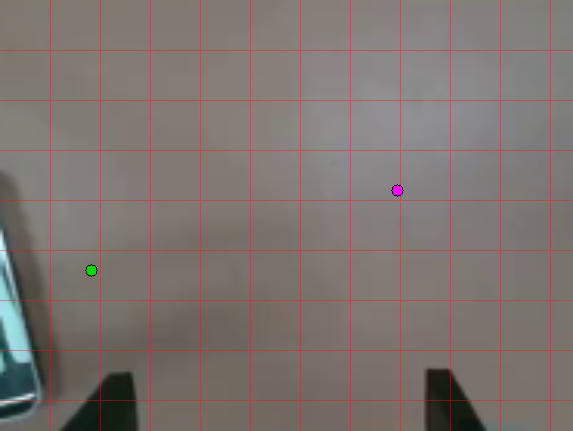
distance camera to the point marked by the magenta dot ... 0.532 m
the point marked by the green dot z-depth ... 0.550 m
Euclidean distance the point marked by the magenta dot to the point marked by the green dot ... 0.346 m
